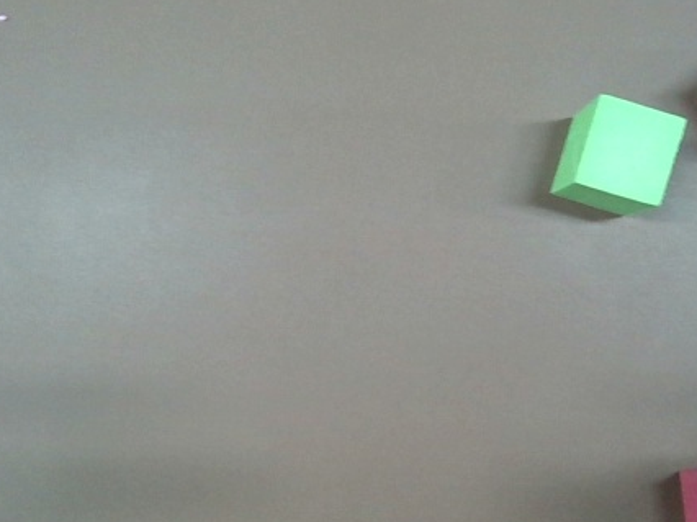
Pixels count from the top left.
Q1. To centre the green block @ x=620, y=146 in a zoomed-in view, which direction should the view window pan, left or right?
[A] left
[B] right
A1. [B]

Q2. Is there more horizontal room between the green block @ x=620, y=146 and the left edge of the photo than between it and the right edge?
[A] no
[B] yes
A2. [B]

